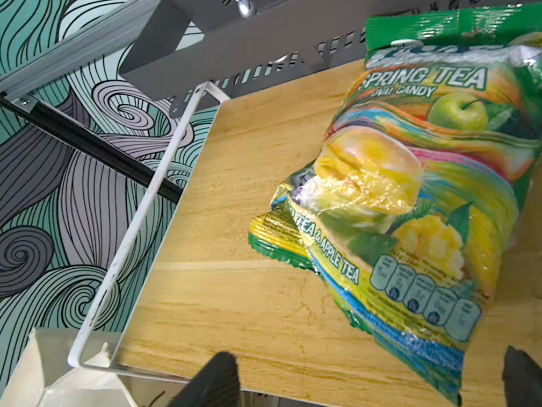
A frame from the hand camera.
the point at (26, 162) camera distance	802 millimeters
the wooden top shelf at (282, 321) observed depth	192 millimeters
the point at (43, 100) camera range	791 millimeters
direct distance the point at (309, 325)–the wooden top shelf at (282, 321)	17 millimeters
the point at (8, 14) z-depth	598 millimeters
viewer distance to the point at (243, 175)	271 millimeters
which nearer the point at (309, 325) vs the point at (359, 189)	the point at (359, 189)
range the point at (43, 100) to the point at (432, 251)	841 millimeters
